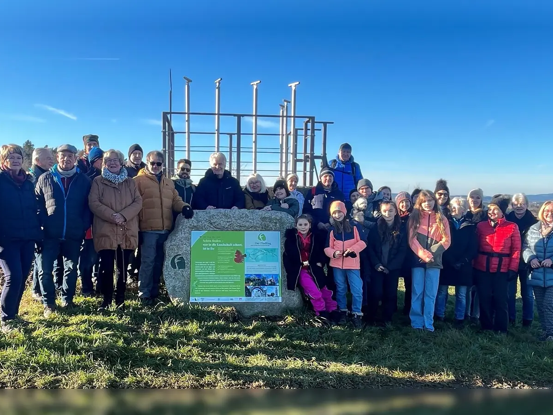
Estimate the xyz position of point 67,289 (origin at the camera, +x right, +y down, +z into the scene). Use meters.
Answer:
(-2.81, 1.10, 5.33)

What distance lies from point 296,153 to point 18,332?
24.7 ft

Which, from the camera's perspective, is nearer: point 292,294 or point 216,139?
point 292,294

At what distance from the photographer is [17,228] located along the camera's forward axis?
15.1ft

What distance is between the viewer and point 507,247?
5.30 m

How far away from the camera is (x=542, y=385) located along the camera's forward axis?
4.11m

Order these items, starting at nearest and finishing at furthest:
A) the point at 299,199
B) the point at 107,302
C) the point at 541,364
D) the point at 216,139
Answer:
the point at 541,364
the point at 107,302
the point at 299,199
the point at 216,139

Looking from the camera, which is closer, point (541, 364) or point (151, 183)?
point (541, 364)

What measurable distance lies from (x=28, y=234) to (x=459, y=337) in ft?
17.9

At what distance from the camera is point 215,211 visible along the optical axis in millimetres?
5919

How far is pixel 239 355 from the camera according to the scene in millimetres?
4447

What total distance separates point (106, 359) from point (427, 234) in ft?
14.0

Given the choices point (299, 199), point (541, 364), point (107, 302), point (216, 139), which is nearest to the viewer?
point (541, 364)

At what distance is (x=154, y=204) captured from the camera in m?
5.53

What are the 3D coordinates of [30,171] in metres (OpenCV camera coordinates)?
(-3.54, -0.52, 5.71)

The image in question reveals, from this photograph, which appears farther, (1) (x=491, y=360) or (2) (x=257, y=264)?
(2) (x=257, y=264)

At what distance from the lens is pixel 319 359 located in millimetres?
4459

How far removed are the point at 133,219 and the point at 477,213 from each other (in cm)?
490

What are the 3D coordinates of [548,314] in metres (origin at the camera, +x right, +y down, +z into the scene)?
(3.71, 1.46, 5.25)

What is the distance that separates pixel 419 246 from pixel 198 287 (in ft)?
10.5

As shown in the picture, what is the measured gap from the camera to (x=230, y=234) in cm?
592

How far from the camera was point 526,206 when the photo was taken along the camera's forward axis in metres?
5.76

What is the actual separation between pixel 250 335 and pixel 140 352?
4.40ft
